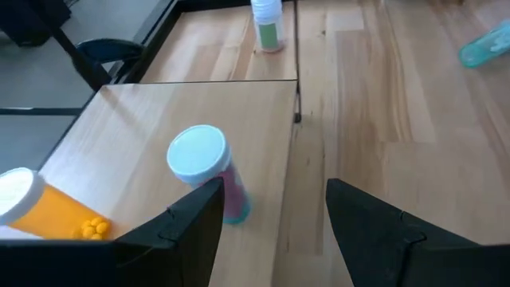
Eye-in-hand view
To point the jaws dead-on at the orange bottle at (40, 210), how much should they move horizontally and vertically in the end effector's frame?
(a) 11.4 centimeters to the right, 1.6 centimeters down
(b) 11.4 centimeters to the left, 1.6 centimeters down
b
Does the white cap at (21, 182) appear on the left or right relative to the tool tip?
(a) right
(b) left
b
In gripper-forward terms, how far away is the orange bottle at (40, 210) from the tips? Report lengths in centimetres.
0.8 centimeters
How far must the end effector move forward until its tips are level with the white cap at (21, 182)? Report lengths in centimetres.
0.9 centimeters
